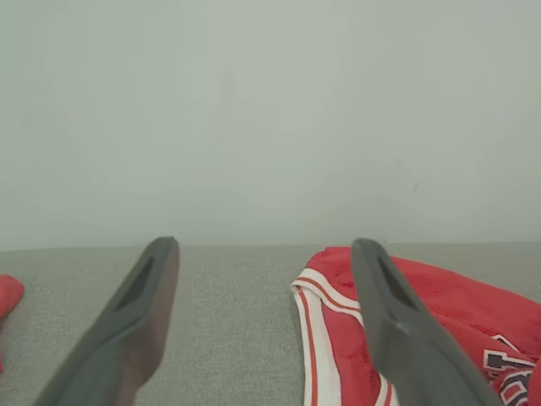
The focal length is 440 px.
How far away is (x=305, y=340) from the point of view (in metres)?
0.291

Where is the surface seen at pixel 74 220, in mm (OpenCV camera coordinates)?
(-272, 23, 583)

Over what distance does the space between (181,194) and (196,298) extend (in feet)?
0.865

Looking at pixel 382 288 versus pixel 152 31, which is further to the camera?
pixel 152 31

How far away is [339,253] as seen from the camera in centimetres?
35.2

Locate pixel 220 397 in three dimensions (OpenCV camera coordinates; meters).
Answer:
(-0.031, 0.120, 0.255)

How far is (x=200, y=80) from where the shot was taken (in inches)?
21.18

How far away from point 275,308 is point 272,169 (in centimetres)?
28.1

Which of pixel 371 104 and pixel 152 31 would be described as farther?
pixel 371 104

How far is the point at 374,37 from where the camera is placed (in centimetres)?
54.5

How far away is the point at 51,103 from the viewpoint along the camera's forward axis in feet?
1.729

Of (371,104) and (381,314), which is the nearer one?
(381,314)

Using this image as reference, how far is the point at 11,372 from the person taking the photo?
26.9 centimetres

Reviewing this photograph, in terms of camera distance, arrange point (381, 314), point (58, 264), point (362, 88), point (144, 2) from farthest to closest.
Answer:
1. point (362, 88)
2. point (144, 2)
3. point (58, 264)
4. point (381, 314)

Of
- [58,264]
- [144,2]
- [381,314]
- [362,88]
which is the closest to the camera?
[381,314]

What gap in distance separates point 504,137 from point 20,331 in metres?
0.623

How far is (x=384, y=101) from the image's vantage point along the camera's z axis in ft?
1.884

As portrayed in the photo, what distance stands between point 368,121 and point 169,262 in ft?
1.708

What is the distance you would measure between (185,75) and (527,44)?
434mm

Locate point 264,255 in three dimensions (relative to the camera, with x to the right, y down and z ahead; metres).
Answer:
(-0.006, 0.052, 0.431)

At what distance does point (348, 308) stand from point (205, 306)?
112mm

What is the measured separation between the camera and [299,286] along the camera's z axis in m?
0.334

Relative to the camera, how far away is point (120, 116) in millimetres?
542
